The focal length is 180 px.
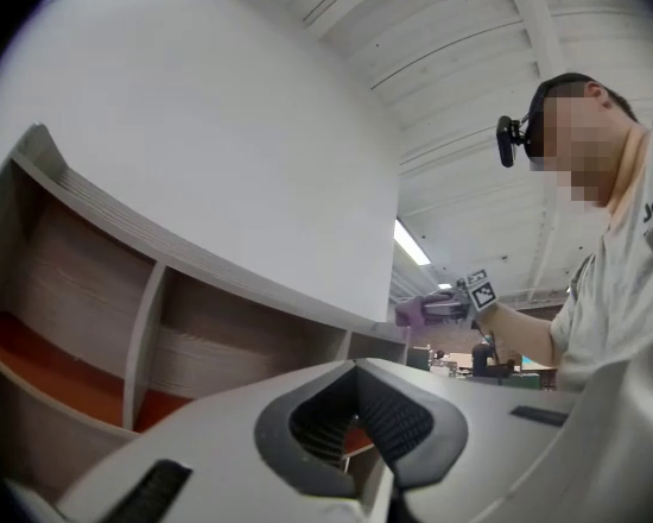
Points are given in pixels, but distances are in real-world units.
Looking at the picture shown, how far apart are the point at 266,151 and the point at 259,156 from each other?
0.099ft

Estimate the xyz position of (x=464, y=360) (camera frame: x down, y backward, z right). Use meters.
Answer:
(2.456, -3.355, 3.445)

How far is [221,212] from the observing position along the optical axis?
348 millimetres

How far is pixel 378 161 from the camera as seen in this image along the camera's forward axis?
2.760 ft

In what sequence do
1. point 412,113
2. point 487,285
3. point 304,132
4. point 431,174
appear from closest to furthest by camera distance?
point 487,285
point 304,132
point 412,113
point 431,174

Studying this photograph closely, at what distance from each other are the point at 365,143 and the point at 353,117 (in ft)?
0.508

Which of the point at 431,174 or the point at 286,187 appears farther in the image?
the point at 431,174

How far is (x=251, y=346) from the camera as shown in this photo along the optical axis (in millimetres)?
336

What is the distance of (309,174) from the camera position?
1.715 feet

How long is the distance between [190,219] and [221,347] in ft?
0.836

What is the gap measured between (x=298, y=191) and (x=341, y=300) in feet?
1.104

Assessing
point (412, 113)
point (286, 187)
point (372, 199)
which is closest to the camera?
point (286, 187)

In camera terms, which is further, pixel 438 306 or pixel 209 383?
pixel 438 306

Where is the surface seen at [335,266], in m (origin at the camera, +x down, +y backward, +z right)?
(0.016, -0.534, 0.027)

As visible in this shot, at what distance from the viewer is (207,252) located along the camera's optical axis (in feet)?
1.027

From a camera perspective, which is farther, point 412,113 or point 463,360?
point 463,360

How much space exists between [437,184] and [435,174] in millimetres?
138

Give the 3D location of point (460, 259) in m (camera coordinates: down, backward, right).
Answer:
(-0.059, -2.539, 2.214)

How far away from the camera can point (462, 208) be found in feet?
5.569

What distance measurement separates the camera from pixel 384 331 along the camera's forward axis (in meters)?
0.539

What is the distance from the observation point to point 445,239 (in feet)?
7.367

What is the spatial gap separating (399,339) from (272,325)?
0.341 meters

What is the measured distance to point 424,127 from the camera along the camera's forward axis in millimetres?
1148
